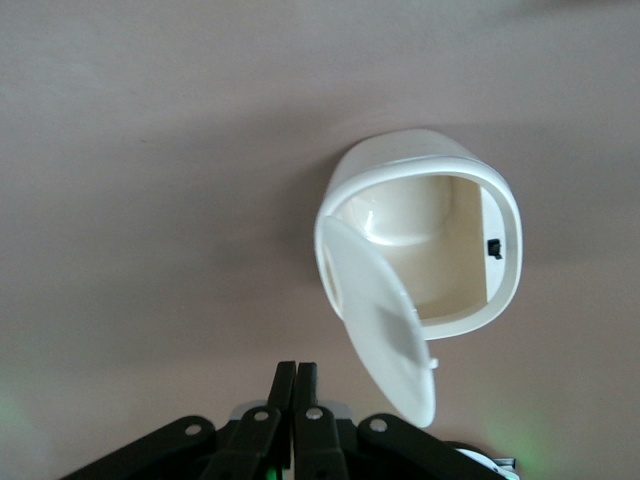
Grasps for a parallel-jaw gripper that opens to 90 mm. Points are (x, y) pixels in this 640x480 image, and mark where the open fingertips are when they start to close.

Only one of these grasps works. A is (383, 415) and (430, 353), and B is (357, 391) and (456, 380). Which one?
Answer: B

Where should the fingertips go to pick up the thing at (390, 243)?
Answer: [[357, 381], [456, 375]]

